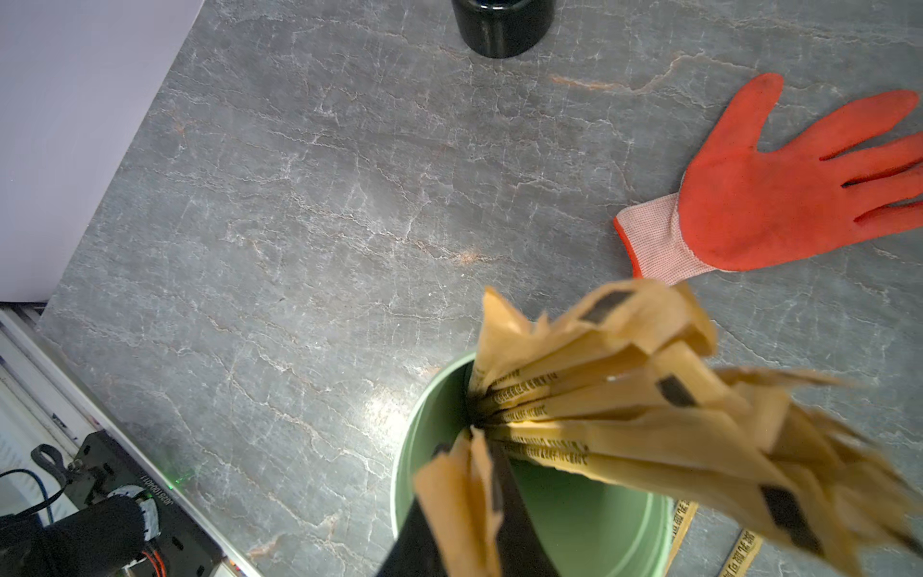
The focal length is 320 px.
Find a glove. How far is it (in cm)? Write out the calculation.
Location: (761, 209)
Endpoints: (751, 80), (786, 261)
Size in the image = sqrt((786 - 751)**2 + (261 - 80)**2) = 184 px
Physical size ~ 13.2 cm
Distance = focal length * physical size / size in the image = 320 * 13.2 / 184 = 23.0 cm
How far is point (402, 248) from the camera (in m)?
0.302
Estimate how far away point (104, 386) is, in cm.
35.9
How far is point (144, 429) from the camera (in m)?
0.345
